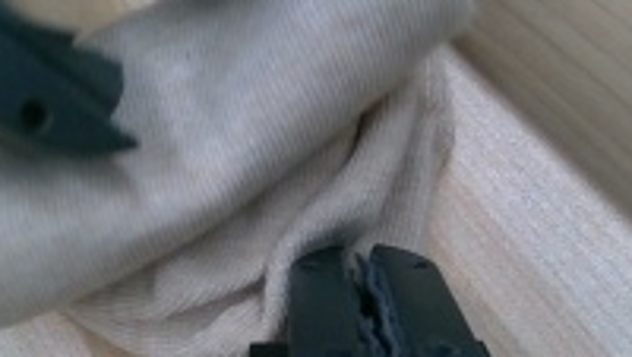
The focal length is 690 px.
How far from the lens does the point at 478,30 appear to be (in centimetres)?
13.1

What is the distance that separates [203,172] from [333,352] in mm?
31

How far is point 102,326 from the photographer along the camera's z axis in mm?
107

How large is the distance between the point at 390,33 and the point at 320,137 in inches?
0.62

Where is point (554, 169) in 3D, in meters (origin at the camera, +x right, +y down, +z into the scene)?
(0.041, -0.001, 0.119)

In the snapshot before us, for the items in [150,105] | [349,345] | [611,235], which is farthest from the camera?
[611,235]

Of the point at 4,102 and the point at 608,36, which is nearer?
the point at 4,102

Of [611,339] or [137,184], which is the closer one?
[137,184]

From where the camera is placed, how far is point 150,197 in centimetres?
8.4

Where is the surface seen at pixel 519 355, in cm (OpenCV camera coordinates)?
(3.2, 2.8, 10.7)

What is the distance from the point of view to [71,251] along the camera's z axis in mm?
83

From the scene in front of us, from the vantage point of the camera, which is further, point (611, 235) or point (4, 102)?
point (611, 235)

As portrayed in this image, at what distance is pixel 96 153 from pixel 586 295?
0.257 feet

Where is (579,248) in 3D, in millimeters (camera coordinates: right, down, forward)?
(43, 12, 113)

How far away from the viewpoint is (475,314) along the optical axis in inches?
4.33

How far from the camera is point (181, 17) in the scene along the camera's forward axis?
0.303ft

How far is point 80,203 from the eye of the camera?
83 millimetres

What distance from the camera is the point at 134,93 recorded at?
8.9 cm

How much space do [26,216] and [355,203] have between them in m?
0.041

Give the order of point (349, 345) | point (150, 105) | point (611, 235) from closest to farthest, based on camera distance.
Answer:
point (349, 345) → point (150, 105) → point (611, 235)

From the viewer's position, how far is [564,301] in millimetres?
110

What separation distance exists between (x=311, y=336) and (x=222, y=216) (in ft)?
0.083

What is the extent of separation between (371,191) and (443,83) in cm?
3.9
